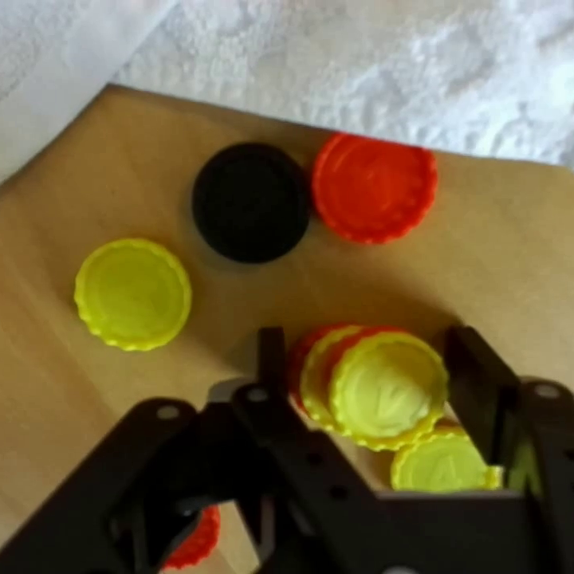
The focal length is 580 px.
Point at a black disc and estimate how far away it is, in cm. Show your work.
Position in the image: (249, 198)
Edges: (251, 143), (251, 262)
Size in the image = 262 - 143 = 119 px
True size ≈ 3.1 cm
Distance = focal length · true size / size in the image = 580 · 3.1 / 119 = 15.1 cm
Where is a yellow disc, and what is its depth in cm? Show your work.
Position in the image: (133, 288)
Edges: (75, 294), (190, 294)
Size in the image = 190 - 75 = 115 px
True size ≈ 3.2 cm
Distance = focal length · true size / size in the image = 580 · 3.2 / 115 = 16.1 cm
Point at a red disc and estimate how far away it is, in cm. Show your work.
Position in the image: (374, 176)
Edges: (314, 181), (432, 203)
Size in the image = √((432 - 314)² + (203 - 181)²) = 120 px
True size ≈ 3.1 cm
Distance = focal length · true size / size in the image = 580 · 3.1 / 120 = 15.0 cm
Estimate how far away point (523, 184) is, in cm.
15.3
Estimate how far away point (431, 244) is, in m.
0.159
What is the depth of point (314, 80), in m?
0.136
